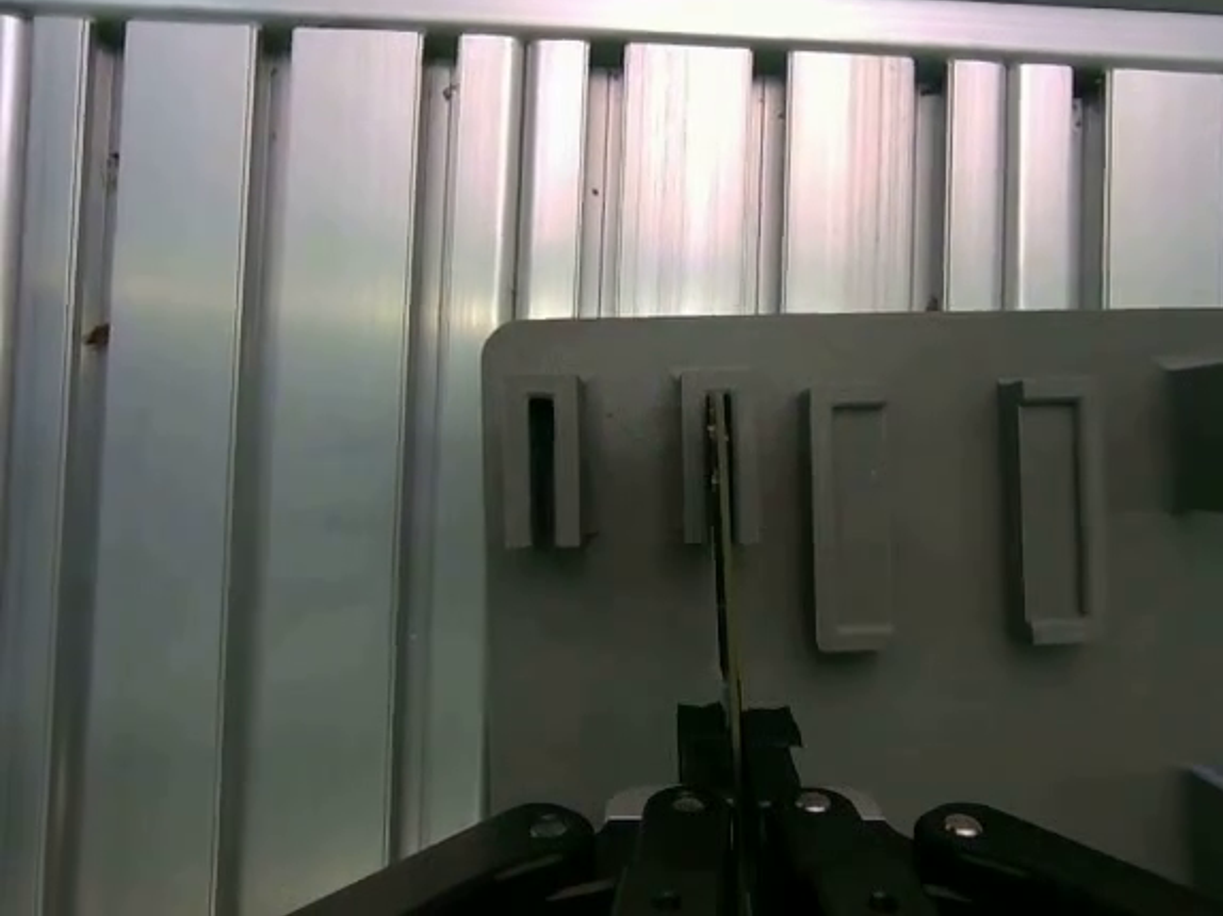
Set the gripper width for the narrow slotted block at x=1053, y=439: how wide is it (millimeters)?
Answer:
21 millimeters
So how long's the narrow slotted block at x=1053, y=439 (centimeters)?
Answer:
5.8 centimeters
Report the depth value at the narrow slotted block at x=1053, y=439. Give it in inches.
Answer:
7.5 inches
